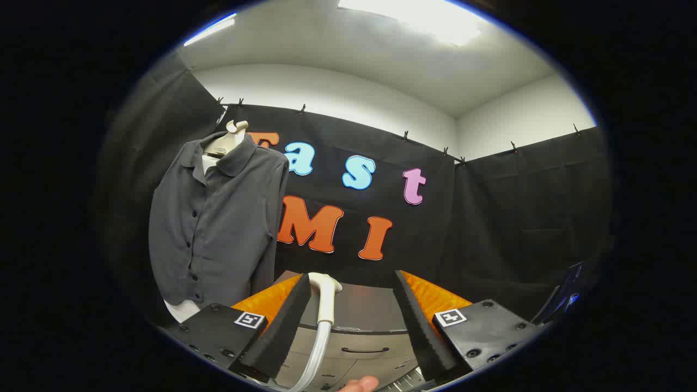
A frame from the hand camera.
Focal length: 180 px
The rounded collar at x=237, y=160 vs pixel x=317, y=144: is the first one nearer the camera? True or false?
true
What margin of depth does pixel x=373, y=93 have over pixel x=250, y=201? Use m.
1.645
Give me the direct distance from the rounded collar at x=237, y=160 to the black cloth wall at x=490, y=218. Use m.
1.484
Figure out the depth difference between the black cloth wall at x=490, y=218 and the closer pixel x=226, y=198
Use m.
0.648
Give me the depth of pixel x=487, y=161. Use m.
1.188
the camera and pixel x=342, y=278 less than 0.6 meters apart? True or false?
false
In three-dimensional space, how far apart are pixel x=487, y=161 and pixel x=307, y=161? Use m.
1.464
